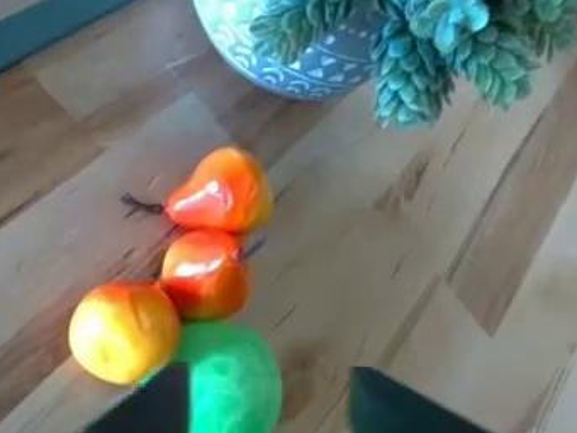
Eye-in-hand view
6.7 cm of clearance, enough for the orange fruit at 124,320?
Yes
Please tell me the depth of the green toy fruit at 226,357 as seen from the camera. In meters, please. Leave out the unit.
0.173
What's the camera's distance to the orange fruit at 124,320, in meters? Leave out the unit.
0.157
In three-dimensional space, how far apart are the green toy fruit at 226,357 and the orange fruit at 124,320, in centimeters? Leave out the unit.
3.5
